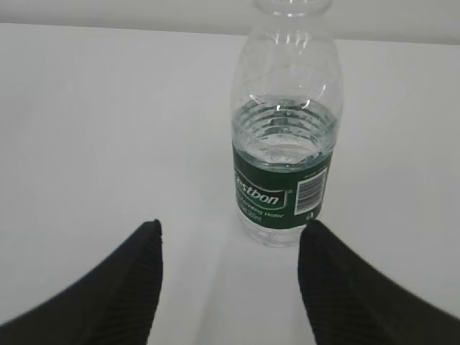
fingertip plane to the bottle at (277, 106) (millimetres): 59
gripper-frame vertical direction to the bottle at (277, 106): up
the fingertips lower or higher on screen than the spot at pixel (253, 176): lower
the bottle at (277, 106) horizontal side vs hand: right
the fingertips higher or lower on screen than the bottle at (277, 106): lower
